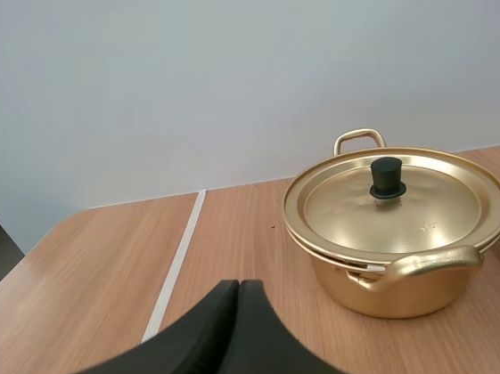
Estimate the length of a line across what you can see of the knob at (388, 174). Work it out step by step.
Actual span ≈ 3.1 cm
Endpoints: (388, 157), (388, 198)
Span in pixels = 198 - 157 = 41 px
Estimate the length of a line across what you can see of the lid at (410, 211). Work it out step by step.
Actual span ≈ 16.9 cm
Endpoints: (298, 177), (496, 238)
Span in pixels = sqrt((496 - 298)^2 + (238 - 177)^2) = 207 px
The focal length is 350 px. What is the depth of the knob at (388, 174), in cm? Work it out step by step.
Distance = focal length * actual span / span in pixels = 350 * 3.1 / 41 = 26.5 cm
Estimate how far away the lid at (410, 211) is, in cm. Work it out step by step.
Distance = focal length * actual span / span in pixels = 350 * 16.9 / 207 = 28.6 cm
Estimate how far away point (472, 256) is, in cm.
18.3
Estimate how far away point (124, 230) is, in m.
0.46
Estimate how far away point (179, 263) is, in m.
0.38
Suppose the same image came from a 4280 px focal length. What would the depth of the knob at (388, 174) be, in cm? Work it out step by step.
Distance = focal length * actual span / span in pixels = 4280 * 3.1 / 41 = 323.6 cm
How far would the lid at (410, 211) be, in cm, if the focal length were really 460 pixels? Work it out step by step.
Distance = focal length * actual span / span in pixels = 460 * 16.9 / 207 = 37.6 cm
